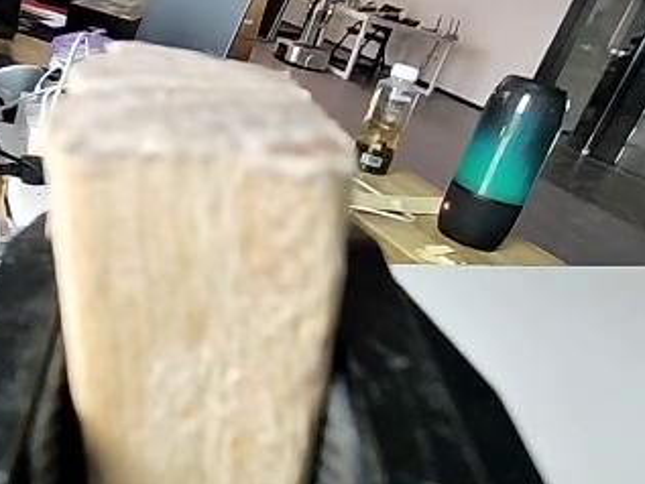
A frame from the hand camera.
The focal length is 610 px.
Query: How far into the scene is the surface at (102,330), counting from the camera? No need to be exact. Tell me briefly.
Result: About 6cm.
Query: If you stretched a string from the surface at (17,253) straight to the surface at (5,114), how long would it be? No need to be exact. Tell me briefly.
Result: About 66cm, straight-line.
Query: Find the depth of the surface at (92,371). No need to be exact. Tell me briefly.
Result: Roughly 6cm from the viewpoint.
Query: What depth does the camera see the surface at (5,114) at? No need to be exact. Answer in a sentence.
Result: The surface at (5,114) sits about 63cm away.
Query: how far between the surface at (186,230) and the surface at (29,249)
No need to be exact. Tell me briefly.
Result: ~2cm
